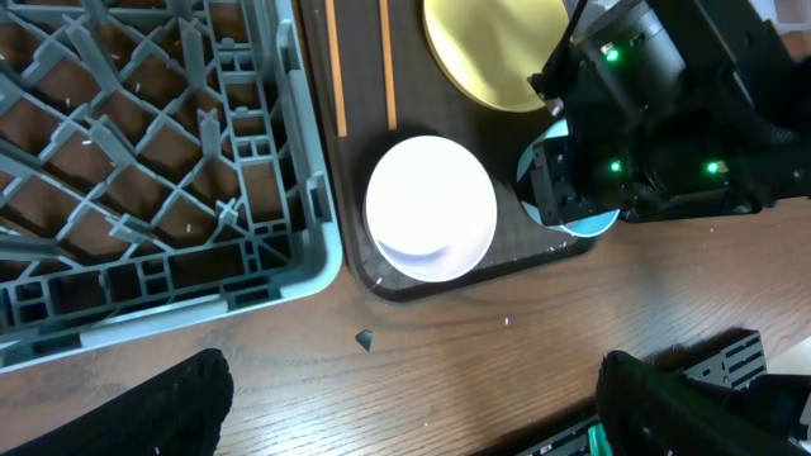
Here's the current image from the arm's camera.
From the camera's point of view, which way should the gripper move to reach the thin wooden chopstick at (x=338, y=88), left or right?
left
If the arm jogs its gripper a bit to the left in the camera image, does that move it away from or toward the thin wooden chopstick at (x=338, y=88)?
toward
